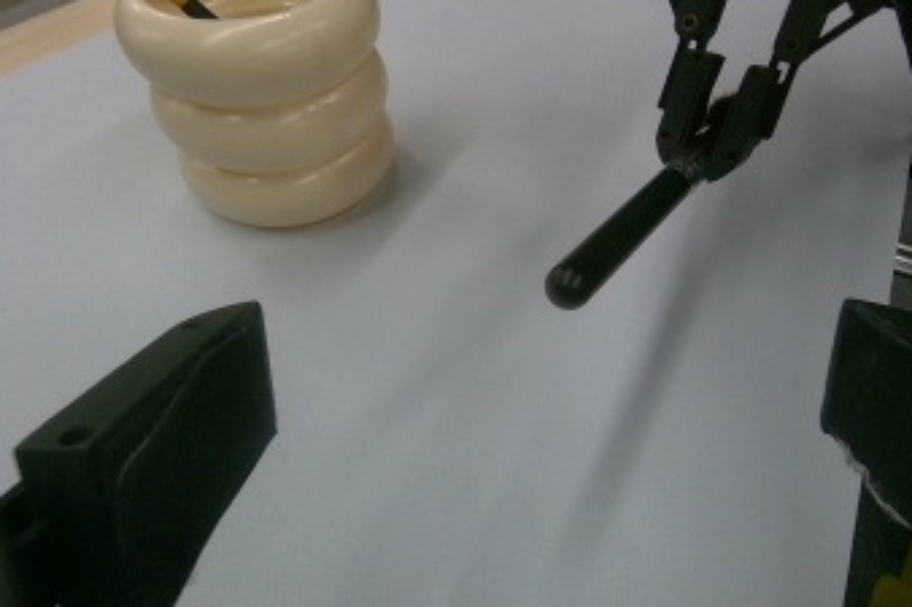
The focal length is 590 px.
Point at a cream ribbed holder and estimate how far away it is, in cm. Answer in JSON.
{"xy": [263, 74], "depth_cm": 21.7}
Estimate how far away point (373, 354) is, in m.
0.237
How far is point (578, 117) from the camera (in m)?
0.351
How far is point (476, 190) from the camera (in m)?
0.304
